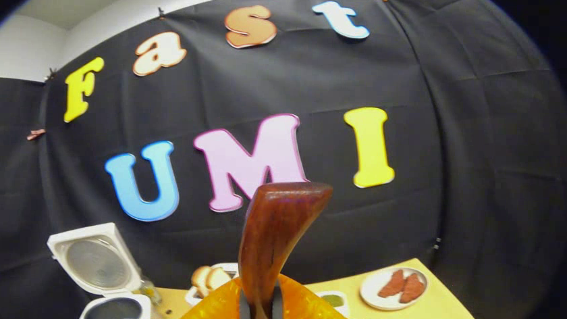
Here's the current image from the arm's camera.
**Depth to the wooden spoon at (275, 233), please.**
8.1 cm

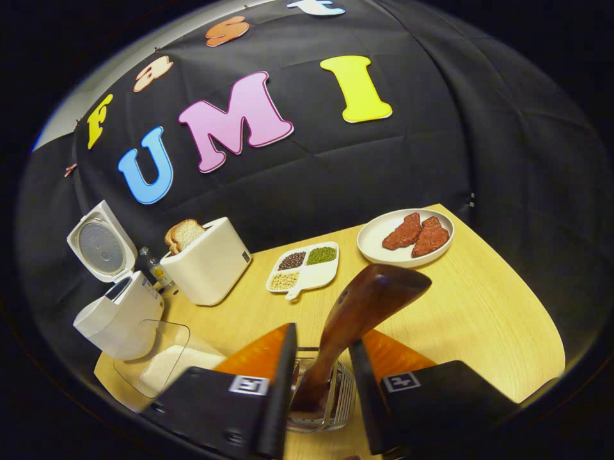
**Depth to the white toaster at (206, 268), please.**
41.1 cm

